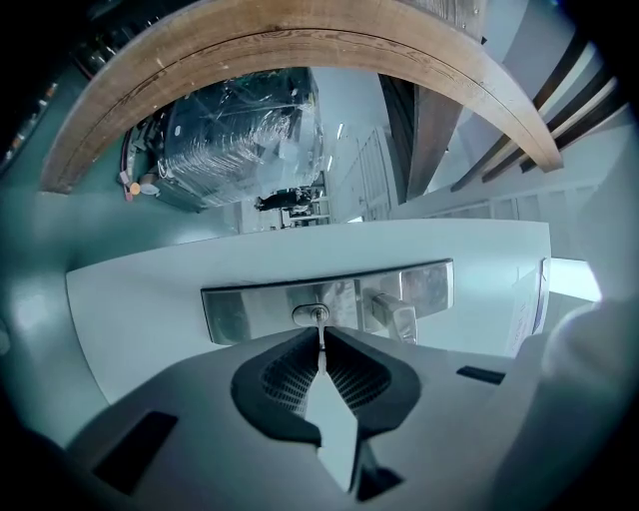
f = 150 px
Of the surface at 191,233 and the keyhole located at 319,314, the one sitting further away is the surface at 191,233.
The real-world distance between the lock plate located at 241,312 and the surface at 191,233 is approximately 150.8 centimeters.
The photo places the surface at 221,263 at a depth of 15.1 centimeters.
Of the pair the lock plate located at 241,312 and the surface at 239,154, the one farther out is the surface at 239,154.
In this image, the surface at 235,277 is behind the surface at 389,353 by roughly 8.7 centimeters.
